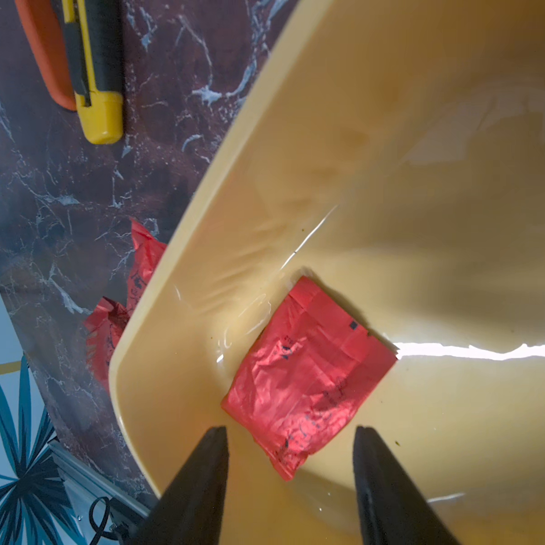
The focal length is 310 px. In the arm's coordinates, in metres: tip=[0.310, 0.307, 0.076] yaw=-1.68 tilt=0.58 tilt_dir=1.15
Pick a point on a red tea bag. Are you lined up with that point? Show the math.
Red tea bag: pixel (313, 368)
Going straight down, the gripper lands at: (348, 364)
Offset right in the picture ≈ -0.014 m
Offset up in the picture ≈ -0.006 m
Picture right, in the arm's axes = (cos(yaw), sin(yaw)) = (cos(-1.68), sin(-1.68)) = (-0.109, -0.994)
Picture up, in the arm's axes = (-sin(yaw), cos(yaw)) = (0.994, -0.109)
Move = offset right * picture right + offset up * picture up = -0.014 * (-0.109, -0.994) + (-0.006) * (0.994, -0.109) = (-0.004, 0.015) m
Goal = tip + move = (0.310, 0.307) + (-0.004, 0.015) = (0.306, 0.322) m
Distance to move = sqrt((-0.004)^2 + 0.015^2) = 0.016 m
Lined up (within 0.02 m)? 0.016 < 0.02, so yes
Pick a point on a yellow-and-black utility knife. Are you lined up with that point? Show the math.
Yellow-and-black utility knife: pixel (101, 61)
Going straight down, the gripper lands at: (348, 364)
Offset right in the picture ≈ -0.150 m
Offset up in the picture ≈ 0.127 m
Picture right, in the arm's axes = (cos(yaw), sin(yaw)) = (cos(-1.68), sin(-1.68)) = (-0.109, -0.994)
Picture up, in the arm's axes = (-sin(yaw), cos(yaw)) = (0.994, -0.109)
Move = offset right * picture right + offset up * picture up = -0.150 * (-0.109, -0.994) + 0.127 * (0.994, -0.109) = (0.143, 0.135) m
Goal = tip + move = (0.310, 0.307) + (0.143, 0.135) = (0.453, 0.442) m
Distance to move = sqrt(0.143^2 + 0.135^2) = 0.197 m
Lined up (within 0.02 m)? 0.197 >= 0.02, so no
